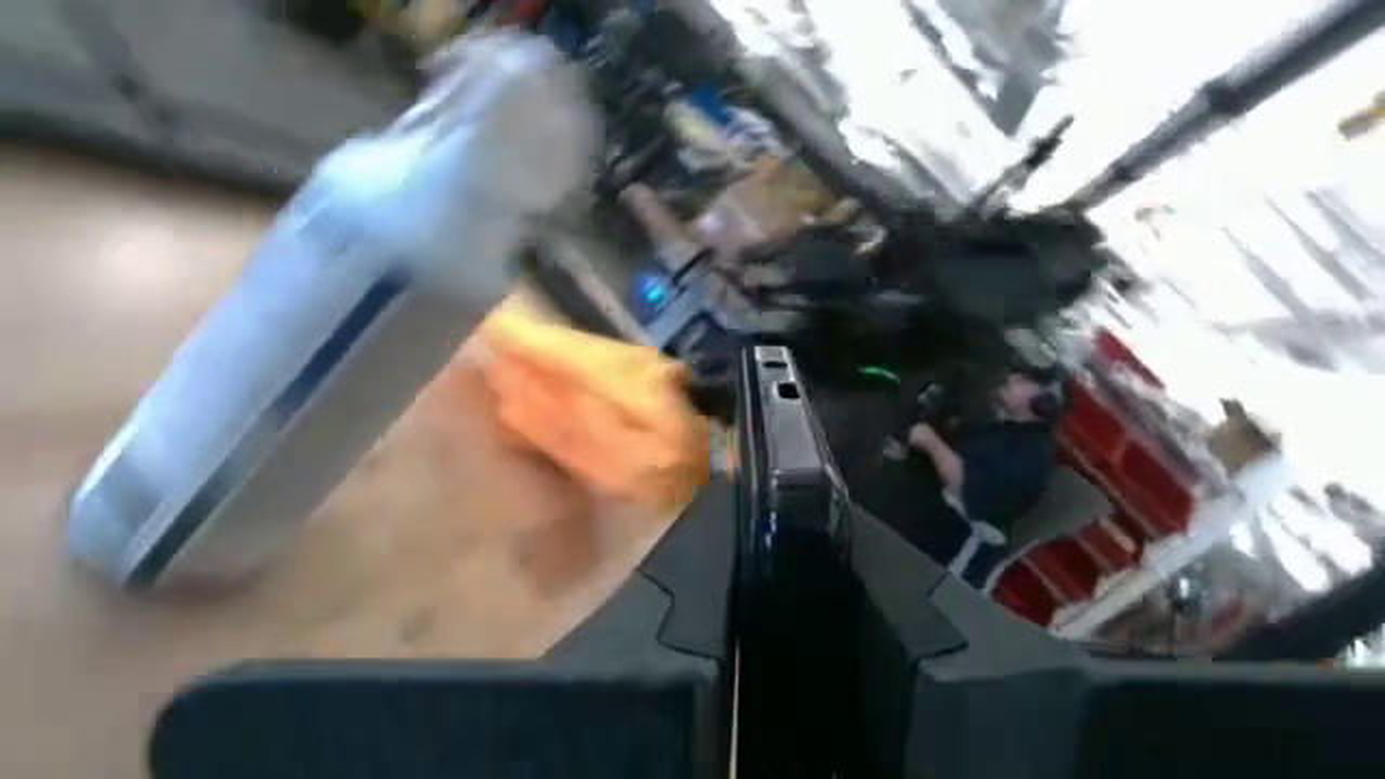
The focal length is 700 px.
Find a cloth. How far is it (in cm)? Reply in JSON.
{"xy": [594, 407], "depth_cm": 47.5}
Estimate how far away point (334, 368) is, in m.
0.212
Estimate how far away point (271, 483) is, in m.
0.231
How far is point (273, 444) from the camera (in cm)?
22.1
